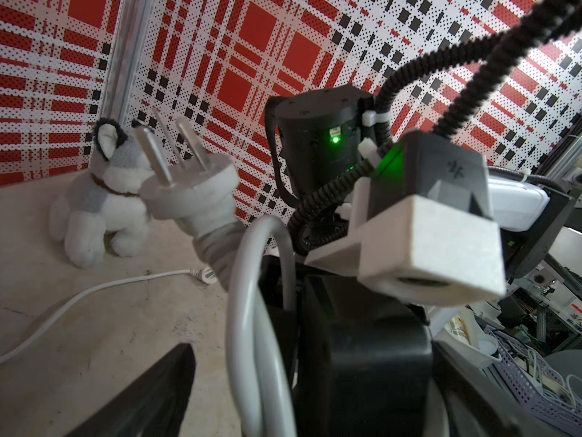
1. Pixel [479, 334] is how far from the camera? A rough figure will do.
approx. 77 centimeters
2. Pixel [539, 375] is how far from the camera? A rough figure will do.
approx. 80 centimeters
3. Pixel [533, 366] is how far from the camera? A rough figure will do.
approx. 84 centimeters
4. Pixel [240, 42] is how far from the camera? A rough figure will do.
approx. 58 centimeters
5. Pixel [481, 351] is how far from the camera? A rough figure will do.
approx. 73 centimeters
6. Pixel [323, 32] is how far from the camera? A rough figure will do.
approx. 55 centimeters
